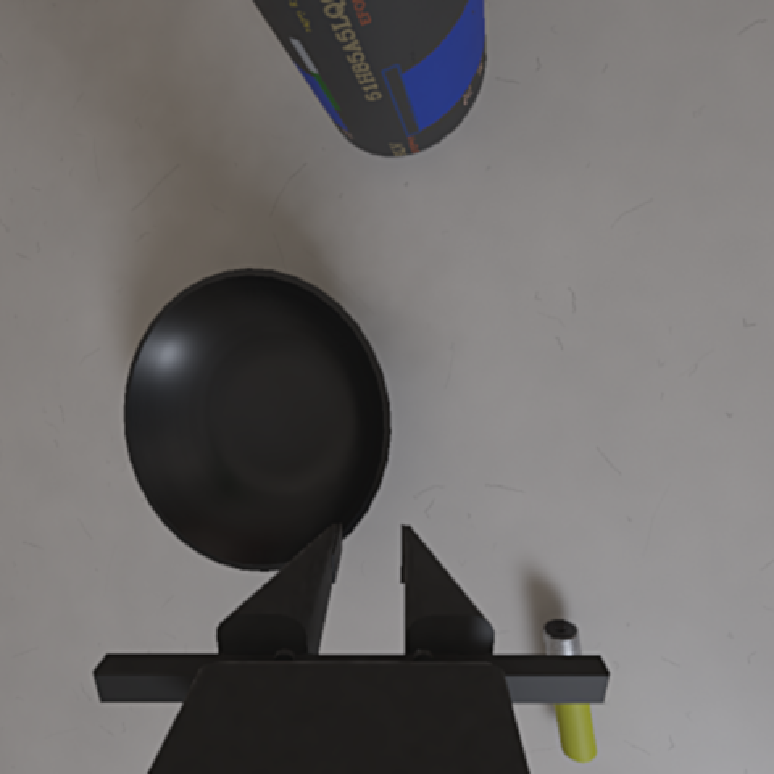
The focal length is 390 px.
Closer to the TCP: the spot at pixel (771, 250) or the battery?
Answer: Looks like the battery.
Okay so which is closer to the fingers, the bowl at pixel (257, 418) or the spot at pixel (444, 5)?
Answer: That's the bowl.
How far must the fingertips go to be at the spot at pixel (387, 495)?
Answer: Around 0.032m to the spot at pixel (387, 495).
